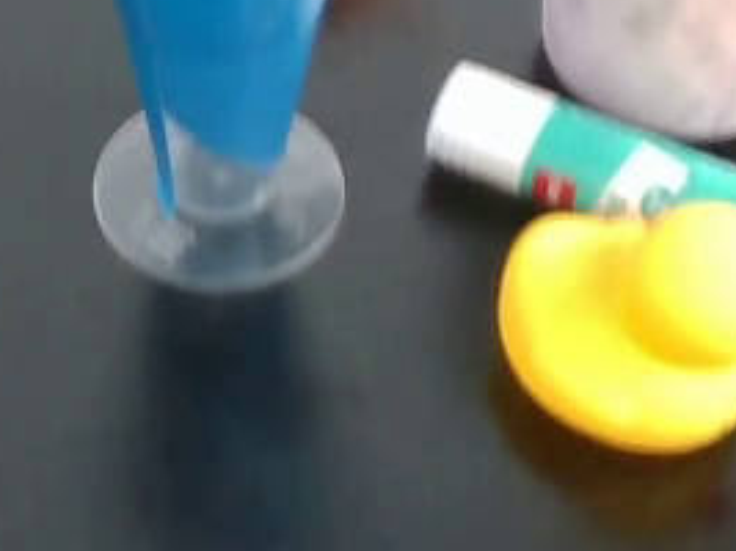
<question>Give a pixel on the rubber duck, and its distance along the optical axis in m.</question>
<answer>(643, 326), 0.292 m</answer>
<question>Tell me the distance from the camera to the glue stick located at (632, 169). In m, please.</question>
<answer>Approximately 0.329 m.</answer>
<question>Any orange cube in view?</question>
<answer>No.</answer>
